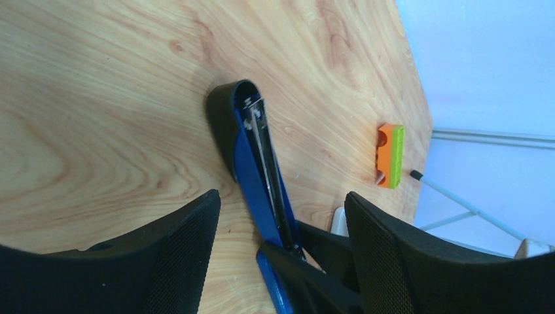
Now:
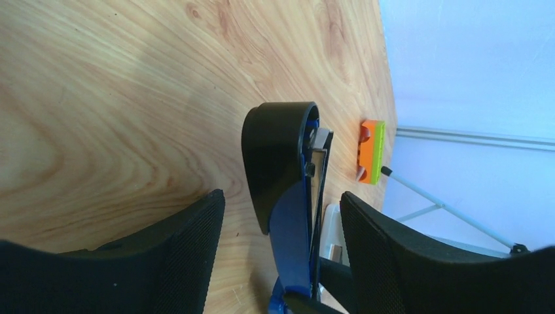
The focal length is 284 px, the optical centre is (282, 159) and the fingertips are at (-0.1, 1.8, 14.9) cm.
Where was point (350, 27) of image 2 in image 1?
[358, 35]
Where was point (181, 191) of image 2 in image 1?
[171, 192]
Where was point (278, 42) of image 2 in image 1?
[268, 60]
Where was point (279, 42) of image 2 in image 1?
[269, 60]
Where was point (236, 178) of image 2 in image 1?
[225, 181]
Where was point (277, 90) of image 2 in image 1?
[268, 103]
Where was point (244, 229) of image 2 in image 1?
[236, 226]
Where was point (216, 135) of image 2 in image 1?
[202, 144]
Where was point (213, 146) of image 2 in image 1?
[199, 154]
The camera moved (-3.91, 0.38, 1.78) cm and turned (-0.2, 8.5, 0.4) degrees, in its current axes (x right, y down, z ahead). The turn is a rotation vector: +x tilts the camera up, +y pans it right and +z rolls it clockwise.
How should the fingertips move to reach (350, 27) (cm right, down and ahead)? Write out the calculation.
Match in image 1: (358, 35)
Lens distortion: small
Corrected for the turn = (358, 35) rotated by (0.2, -8.5, -0.4) degrees = (314, 37)
Shift in x = 314 − 350 = -36 px
Pixels from centre = 314 − 282 = 32 px
Depth = (focal length × move right − pixels from centre × move ahead) ÷ shift = (284 × (-3.91) − 32 × 1.78) ÷ (-36) = (-1110.44 − 56.96) ÷ (-36) = -1167.4 ÷ (-36) = 32.4 cm
Right of the camera ≈ 7.9 cm
Down from the camera ≈ -15.4 cm
Offset = (right, down, depth) − fingertips = (7.9, -15.4, 32.4) − (-0.1, 1.8, 14.9) = (8.0, -17.2, 17.5) cm
Is that point where the fingertips would close? no
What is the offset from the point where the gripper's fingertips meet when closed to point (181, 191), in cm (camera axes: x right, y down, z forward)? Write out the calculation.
Match in image 1: (171, 192)
Lens distortion: small
Corrected for the turn = (171, 192) rotated by (0.2, -8.5, -0.4) degrees = (119, 194)
Shift in x = 119 − 181 = -62 px
Pixels from centre = 119 − 282 = -163 px
Depth = (focal length × move right − pixels from centre × move ahead) ÷ shift = (284 × (-3.91) − (-163) × 1.78) ÷ (-62) = (-1110.44 − (-290.14)) ÷ (-62) = -820.3 ÷ (-62) = 13.2 cm
Right of the camera = (x − centre x) × depth ÷ focal length = (181 − 282) × 13.2 ÷ 284 = -4.7 cm
Down from the camera = (y − centre y) × depth ÷ focal length = (191 − 159) × 13.2 ÷ 284 = 1.5 cm
Offset = (right, down, depth) − fingertips = (-4.7, 1.5, 13.2) − (-0.1, 1.8, 14.9) = (-4.6, -0.3, -1.7) cm
Is that point where the fingertips would close? maybe
